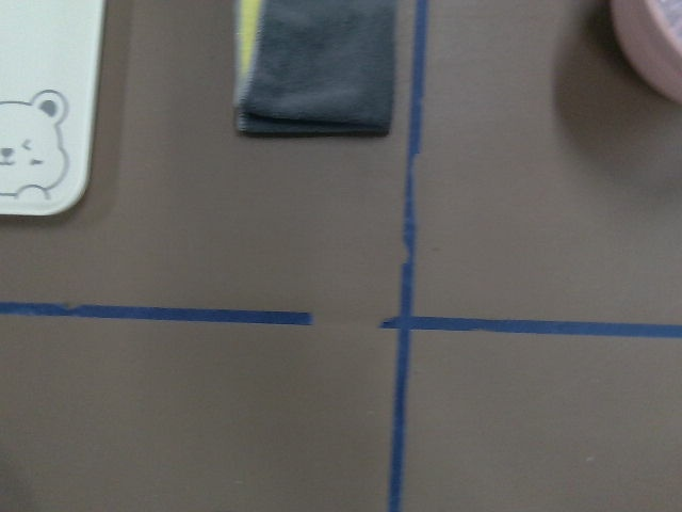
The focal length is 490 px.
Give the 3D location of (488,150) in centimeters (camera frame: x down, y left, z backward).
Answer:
(-8.1, -11.5, -38.6)

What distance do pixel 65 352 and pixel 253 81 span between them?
0.259 m

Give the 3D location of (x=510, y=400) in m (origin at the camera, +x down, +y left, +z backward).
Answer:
(0.111, -0.128, -0.373)

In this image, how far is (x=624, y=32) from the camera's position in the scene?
34.7 centimetres

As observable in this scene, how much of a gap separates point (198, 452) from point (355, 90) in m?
0.306

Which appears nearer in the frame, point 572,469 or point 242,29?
point 572,469

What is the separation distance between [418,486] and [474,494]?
42 mm

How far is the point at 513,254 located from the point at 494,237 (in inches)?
0.75

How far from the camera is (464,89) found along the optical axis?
390mm

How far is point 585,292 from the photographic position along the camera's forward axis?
0.376 metres

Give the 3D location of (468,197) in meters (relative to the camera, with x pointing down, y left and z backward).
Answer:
(-0.044, -0.098, -0.384)

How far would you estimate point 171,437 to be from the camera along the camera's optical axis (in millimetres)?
381

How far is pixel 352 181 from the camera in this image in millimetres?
388

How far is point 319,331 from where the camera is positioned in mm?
382

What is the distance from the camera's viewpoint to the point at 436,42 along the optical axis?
1.293ft

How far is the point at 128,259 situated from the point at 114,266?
1.2cm

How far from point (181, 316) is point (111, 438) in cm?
10.9

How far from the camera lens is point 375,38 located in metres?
0.389

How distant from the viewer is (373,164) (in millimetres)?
389
